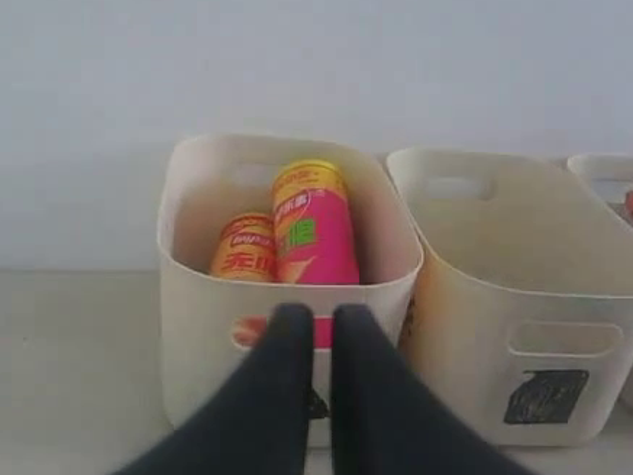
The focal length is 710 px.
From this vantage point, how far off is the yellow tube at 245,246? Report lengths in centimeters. The yellow tube at 245,246 sits about 60.5 centimeters away.
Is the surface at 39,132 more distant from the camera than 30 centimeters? Yes.
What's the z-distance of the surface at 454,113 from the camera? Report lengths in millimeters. The camera is 650 millimeters from the surface at 454,113.
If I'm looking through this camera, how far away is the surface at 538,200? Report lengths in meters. It's about 0.647 meters away.
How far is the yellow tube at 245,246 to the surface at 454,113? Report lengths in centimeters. Around 22.8 centimeters, point to point.
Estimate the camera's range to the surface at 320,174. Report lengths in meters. The camera is 0.608 meters from the surface at 320,174.
